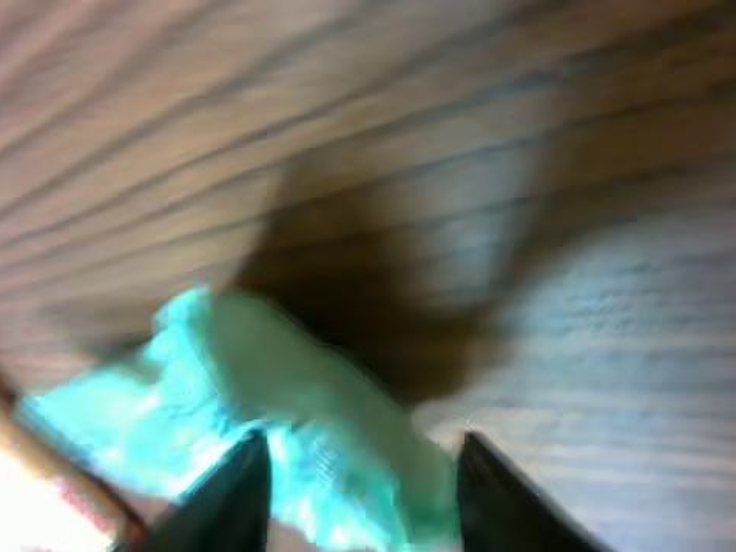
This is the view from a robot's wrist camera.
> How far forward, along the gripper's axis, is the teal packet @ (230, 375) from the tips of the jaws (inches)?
Something like 0.5in.
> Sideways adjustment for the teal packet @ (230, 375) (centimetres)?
Estimate: 2.7cm left.
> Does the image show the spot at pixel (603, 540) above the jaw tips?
No.
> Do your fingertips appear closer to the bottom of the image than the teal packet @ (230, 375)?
Yes.
